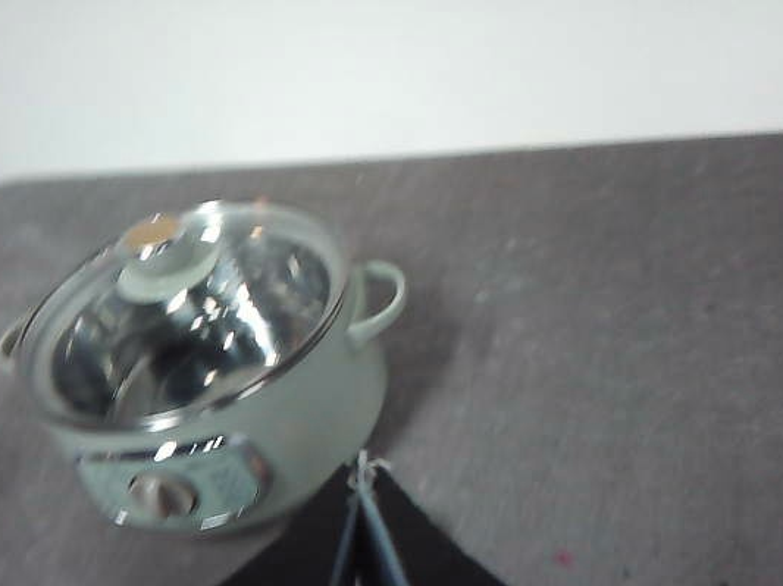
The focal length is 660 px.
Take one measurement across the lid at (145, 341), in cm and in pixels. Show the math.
True span ≈ 22.7 cm
Opposite edges: (46, 413), (316, 220)
Apparent span = √((316 - 46)² + (413 - 220)²) = 332 px
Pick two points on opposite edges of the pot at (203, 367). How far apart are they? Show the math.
True span ≈ 22.0 cm
Opposite edges: (78, 469), (348, 264)
Apparent span = √((348 - 78)² + (469 - 264)²) = 339 px
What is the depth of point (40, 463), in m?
0.572
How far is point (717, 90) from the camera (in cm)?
69.4
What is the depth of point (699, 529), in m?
0.407
